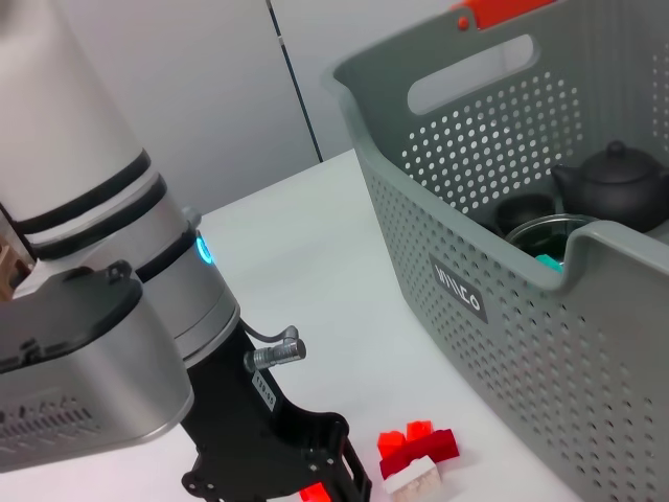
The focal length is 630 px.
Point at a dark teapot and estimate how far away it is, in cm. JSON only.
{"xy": [619, 185], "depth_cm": 48.4}
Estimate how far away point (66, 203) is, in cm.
23.2
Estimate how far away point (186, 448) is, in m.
0.457
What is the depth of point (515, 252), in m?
0.264
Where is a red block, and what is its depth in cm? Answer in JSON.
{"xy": [440, 447], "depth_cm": 37.7}
